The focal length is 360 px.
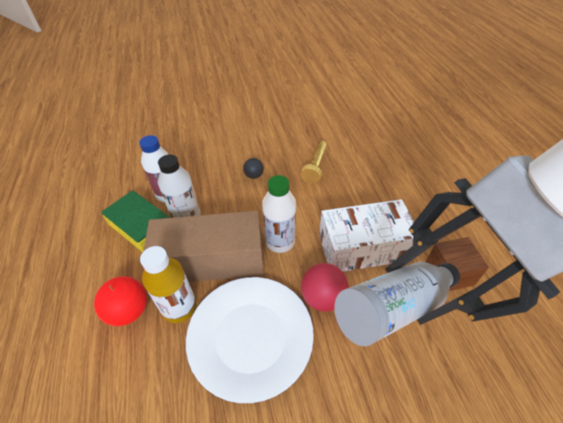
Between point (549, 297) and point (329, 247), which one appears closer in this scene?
point (549, 297)

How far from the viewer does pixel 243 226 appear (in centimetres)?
53.1

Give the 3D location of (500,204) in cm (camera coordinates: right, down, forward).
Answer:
(17.9, -0.6, 29.3)

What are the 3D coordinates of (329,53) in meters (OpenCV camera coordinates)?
(0.135, -0.450, 1.024)

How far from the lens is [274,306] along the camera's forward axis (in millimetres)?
518

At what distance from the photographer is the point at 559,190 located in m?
0.250

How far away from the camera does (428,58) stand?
993 mm

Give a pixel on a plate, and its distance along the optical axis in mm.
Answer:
(249, 340), 489 mm

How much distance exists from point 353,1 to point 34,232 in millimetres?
1216

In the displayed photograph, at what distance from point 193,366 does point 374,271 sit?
29.5 cm

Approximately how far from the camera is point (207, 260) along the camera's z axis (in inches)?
20.17

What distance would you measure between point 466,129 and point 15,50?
1260 mm

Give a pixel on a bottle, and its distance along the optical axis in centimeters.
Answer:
[279, 215], 51.4 centimeters

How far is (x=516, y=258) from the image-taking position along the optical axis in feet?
0.989

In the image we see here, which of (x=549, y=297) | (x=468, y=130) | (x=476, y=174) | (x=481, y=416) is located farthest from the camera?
(x=468, y=130)

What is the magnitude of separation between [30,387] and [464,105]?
968mm

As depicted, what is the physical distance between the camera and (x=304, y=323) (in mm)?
492

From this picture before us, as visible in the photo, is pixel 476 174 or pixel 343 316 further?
pixel 476 174

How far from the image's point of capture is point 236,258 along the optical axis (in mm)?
515

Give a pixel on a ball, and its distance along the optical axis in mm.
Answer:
(253, 168), 668 mm
